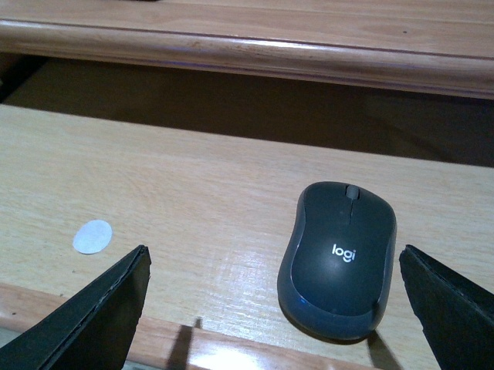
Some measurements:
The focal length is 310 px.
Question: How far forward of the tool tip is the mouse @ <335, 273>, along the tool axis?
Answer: About 1.2 inches

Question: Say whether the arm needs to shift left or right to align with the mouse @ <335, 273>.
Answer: Right

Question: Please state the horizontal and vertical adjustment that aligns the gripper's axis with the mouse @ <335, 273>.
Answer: 1.3 inches to the right / 1.5 inches down

